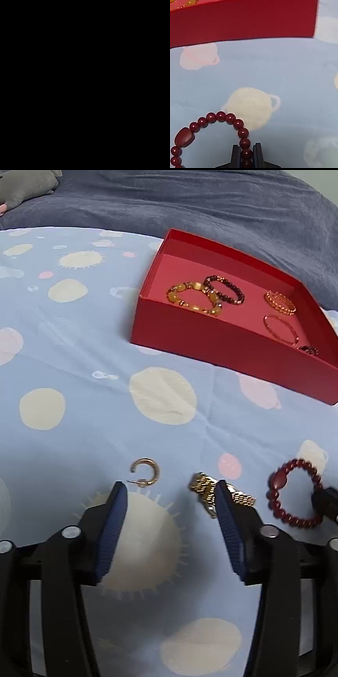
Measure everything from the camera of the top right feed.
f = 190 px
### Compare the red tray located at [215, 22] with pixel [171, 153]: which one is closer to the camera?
pixel [171, 153]

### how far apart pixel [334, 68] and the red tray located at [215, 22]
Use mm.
approx. 114 mm

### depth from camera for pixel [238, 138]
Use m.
approx. 0.130 m

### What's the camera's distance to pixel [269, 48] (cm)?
approx. 17.3 cm

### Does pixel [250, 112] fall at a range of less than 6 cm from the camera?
no

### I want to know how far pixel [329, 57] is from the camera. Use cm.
approx. 15.8 cm

